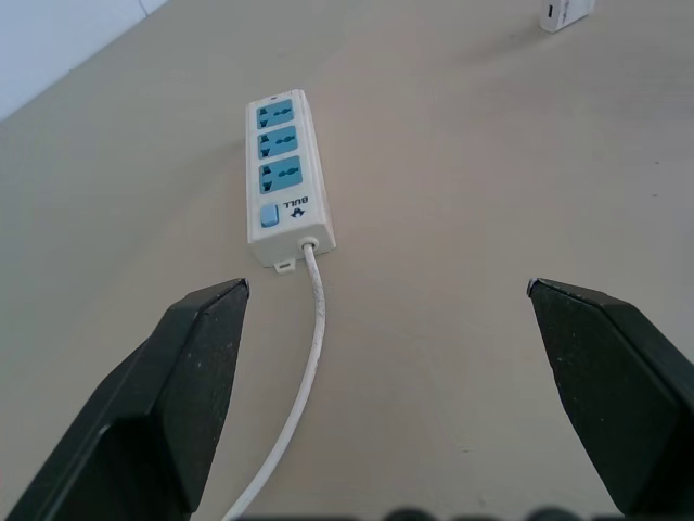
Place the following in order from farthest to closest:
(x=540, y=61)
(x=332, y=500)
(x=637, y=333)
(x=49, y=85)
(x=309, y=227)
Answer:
(x=49, y=85)
(x=540, y=61)
(x=309, y=227)
(x=332, y=500)
(x=637, y=333)

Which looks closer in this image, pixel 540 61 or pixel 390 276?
pixel 390 276

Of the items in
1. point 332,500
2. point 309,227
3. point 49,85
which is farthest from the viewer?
point 49,85

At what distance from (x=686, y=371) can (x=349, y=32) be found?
47.6cm

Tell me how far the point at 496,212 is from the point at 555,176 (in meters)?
0.051

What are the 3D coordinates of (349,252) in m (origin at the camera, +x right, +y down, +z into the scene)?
(0.002, -0.007, 0.294)

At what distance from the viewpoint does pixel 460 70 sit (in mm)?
378

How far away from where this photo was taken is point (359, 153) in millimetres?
346

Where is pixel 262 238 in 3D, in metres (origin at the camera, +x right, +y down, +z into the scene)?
(-0.054, -0.016, 0.275)

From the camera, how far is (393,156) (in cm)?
33.6

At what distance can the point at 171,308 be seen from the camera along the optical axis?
78 mm

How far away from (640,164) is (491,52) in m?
0.173

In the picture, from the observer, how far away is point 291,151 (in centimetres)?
31.3

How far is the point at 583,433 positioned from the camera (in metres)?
0.081

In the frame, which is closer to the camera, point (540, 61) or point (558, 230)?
point (558, 230)

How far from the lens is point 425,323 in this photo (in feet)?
0.825

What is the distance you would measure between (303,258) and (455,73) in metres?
0.223

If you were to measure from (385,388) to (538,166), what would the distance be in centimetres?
18.9

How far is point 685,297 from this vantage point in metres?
0.226

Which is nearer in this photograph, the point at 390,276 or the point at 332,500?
the point at 332,500

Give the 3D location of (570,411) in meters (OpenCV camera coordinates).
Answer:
(0.045, 0.030, 0.086)

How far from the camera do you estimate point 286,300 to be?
11.19 inches
